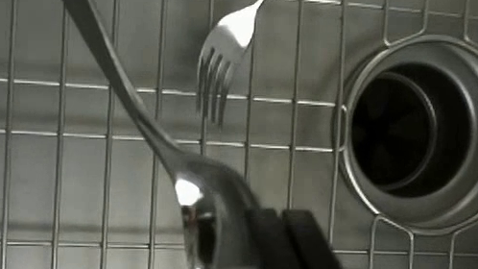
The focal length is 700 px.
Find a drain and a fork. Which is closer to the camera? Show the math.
Drain: pixel (426, 119), depth ≈ 46.1 cm
Fork: pixel (230, 37), depth ≈ 38.1 cm
Compare the depths: 38.1 < 46.1
Closer to the camera: fork
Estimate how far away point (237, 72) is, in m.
0.403
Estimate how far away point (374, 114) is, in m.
0.452
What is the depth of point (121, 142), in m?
0.392
